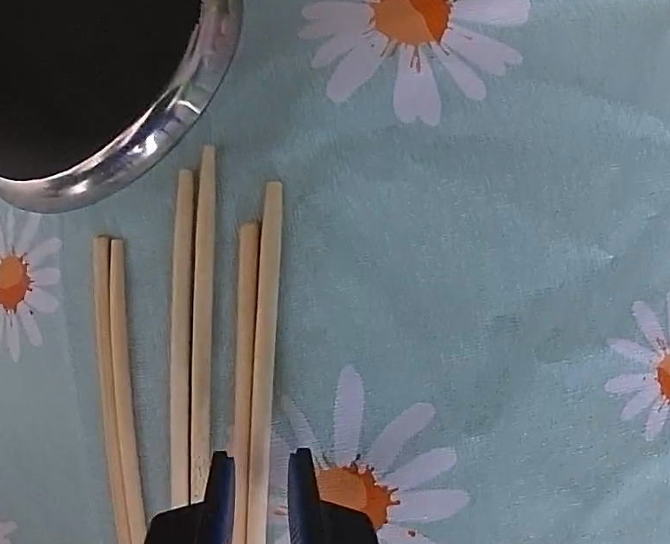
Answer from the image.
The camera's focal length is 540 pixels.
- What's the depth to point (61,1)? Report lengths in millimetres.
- 98 mm.
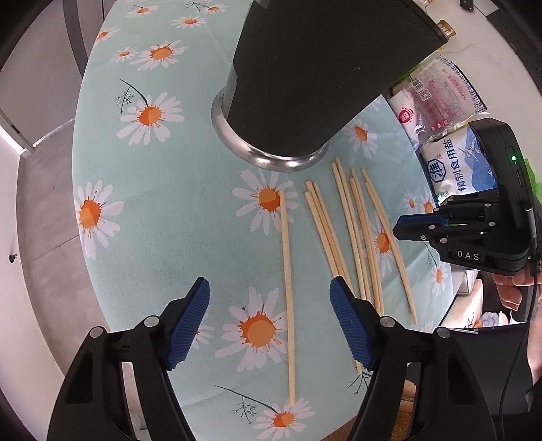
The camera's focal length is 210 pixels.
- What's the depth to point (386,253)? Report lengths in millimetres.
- 205 mm.
